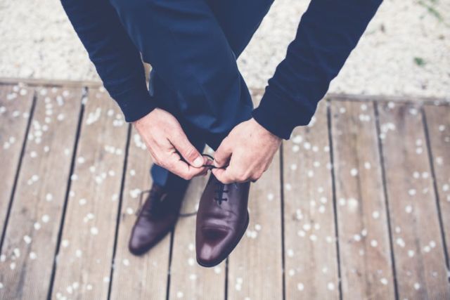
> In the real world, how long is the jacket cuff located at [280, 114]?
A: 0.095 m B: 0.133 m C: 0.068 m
A: 0.095 m
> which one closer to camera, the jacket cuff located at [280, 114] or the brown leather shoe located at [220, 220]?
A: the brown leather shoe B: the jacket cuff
B: the jacket cuff
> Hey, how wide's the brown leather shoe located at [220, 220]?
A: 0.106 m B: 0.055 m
A: 0.106 m
